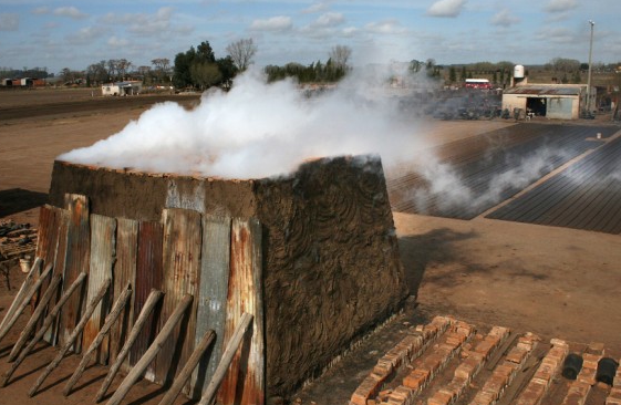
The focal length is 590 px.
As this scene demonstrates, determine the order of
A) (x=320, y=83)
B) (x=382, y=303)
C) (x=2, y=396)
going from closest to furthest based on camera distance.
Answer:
1. (x=2, y=396)
2. (x=382, y=303)
3. (x=320, y=83)

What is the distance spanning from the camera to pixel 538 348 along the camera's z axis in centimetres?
784

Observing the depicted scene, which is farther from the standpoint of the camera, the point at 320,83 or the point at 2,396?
the point at 320,83

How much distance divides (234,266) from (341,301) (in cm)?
172

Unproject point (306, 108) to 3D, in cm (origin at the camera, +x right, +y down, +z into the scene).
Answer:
(-7, -151, 955)

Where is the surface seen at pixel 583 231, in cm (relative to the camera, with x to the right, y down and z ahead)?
(665, 71, 1421)

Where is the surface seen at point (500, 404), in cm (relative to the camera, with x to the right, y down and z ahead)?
(211, 224, 646)

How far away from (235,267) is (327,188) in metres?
1.71

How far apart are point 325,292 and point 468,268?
16.8ft

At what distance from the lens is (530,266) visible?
11.6m

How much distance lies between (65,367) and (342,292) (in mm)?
3679

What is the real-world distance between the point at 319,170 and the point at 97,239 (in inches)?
120

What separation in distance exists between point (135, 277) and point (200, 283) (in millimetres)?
1089

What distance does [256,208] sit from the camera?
642cm

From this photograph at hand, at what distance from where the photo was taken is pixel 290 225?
6773 mm

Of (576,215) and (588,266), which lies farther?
(576,215)

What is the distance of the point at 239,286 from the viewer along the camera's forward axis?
254 inches

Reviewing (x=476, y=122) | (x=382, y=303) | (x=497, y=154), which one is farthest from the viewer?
(x=476, y=122)

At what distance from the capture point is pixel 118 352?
7409mm

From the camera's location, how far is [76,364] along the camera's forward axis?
7624 millimetres

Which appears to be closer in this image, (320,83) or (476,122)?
(320,83)

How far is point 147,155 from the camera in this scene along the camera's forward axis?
28.3 ft

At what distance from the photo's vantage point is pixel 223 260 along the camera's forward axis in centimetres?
658
